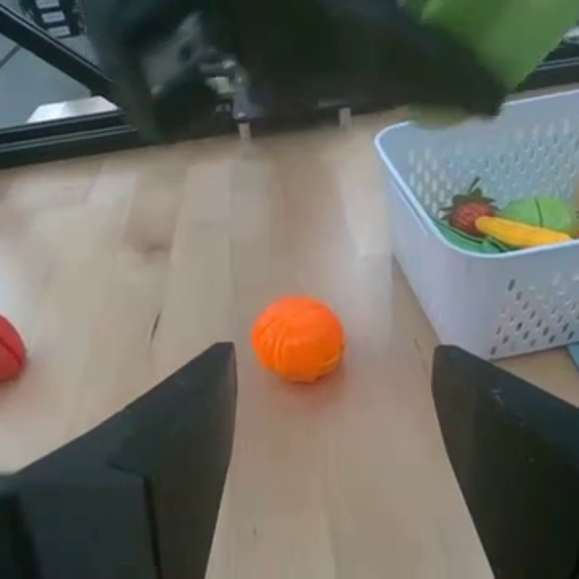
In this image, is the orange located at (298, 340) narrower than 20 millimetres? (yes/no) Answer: No
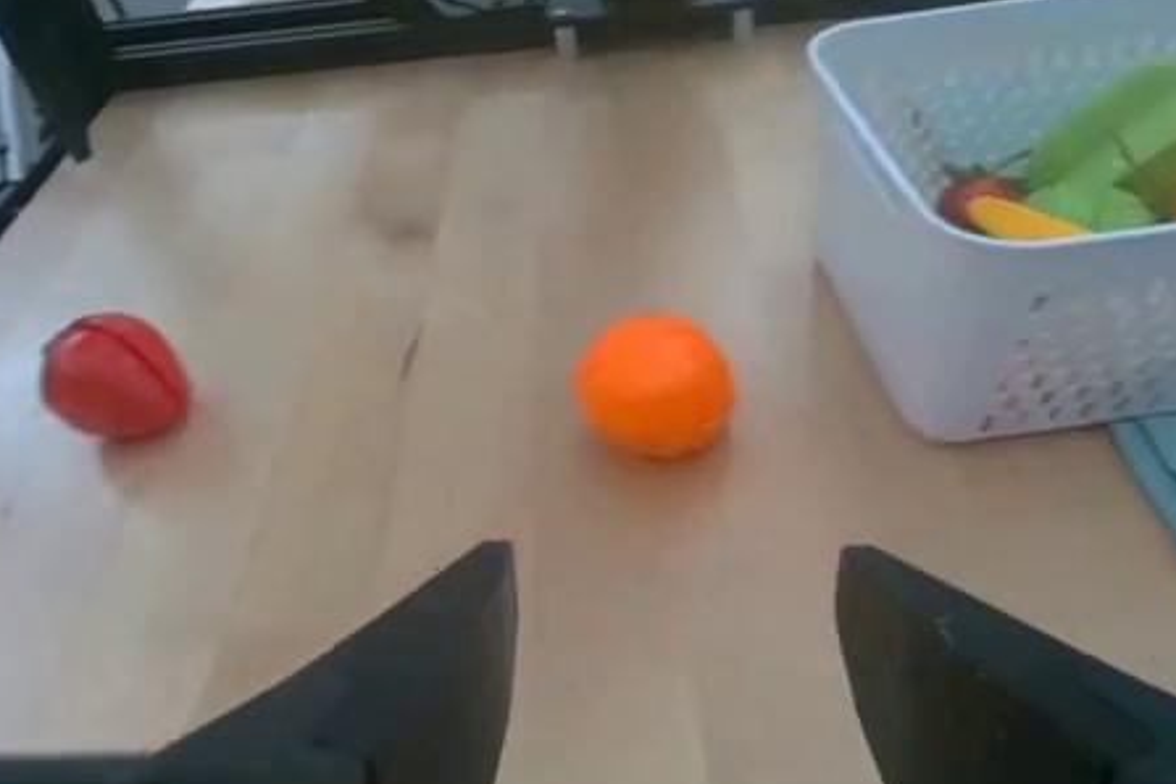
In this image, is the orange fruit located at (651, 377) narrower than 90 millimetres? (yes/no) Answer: Yes
